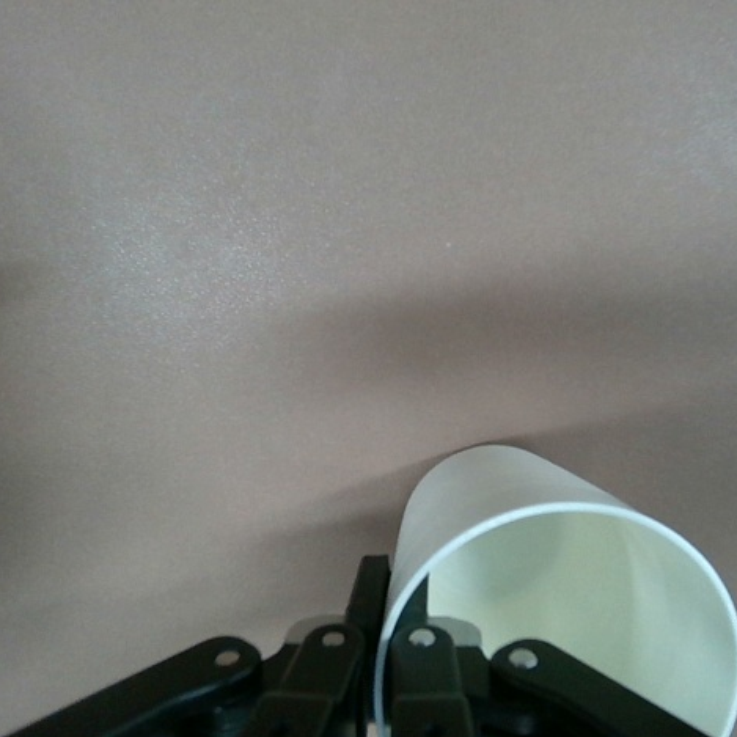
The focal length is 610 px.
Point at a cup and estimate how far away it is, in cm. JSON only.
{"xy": [528, 553], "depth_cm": 20.1}
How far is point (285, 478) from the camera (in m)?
0.195
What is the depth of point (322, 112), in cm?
18.0
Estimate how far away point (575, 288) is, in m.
0.192
